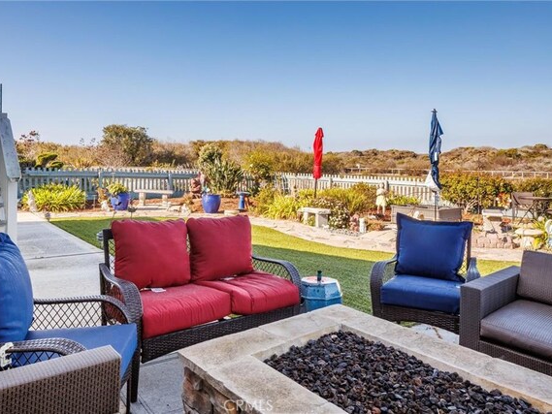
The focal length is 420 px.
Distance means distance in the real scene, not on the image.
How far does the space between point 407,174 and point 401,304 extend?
19561mm

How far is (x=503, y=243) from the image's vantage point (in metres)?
7.20

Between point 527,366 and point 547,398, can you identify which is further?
point 527,366

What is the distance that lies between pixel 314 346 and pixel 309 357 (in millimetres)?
140

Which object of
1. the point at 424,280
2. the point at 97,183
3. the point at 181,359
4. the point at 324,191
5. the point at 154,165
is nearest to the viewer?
the point at 181,359

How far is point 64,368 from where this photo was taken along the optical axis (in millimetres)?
1372

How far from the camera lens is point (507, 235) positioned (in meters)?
7.57

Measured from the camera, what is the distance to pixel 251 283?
299 cm

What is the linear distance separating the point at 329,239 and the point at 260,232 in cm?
140

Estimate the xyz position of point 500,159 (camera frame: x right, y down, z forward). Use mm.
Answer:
(12537, -2661, 23740)

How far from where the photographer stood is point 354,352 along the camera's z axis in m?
2.07

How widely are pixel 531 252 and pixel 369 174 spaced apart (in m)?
17.5

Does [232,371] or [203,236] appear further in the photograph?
[203,236]

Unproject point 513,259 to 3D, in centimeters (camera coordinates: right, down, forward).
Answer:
(346, 76, 618)

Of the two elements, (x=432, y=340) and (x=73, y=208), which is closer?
(x=432, y=340)

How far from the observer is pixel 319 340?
221 centimetres

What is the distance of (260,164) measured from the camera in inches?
526

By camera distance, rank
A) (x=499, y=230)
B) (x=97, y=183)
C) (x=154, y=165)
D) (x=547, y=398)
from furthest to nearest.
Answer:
(x=154, y=165), (x=97, y=183), (x=499, y=230), (x=547, y=398)

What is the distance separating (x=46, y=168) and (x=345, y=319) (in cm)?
1261

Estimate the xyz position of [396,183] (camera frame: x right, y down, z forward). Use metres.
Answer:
(3.35, -0.65, 11.76)

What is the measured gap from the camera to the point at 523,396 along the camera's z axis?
165cm

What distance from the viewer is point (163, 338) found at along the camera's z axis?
7.83 ft

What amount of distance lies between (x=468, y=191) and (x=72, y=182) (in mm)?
11208
